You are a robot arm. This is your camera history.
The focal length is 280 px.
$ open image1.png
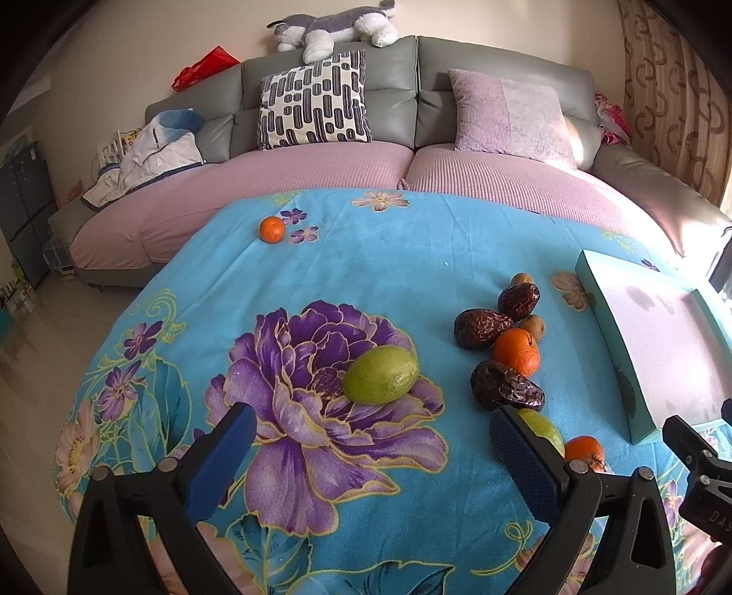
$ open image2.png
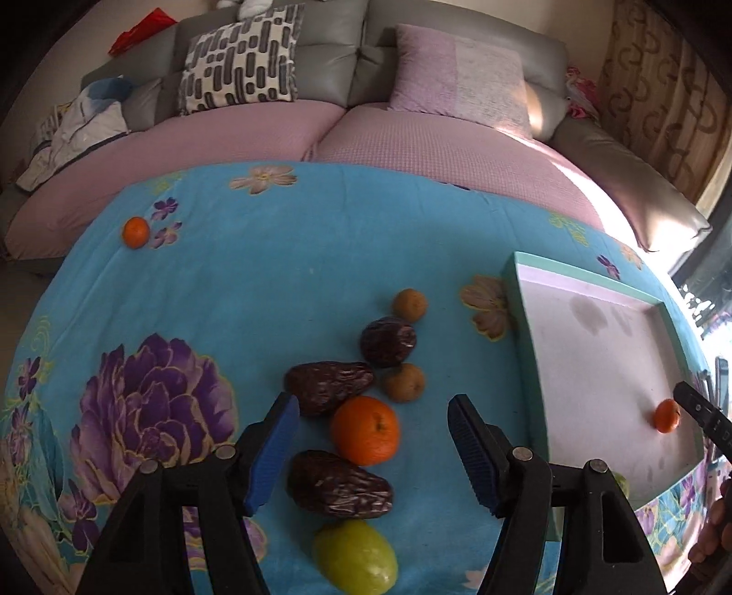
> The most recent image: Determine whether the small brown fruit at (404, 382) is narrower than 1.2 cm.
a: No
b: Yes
a
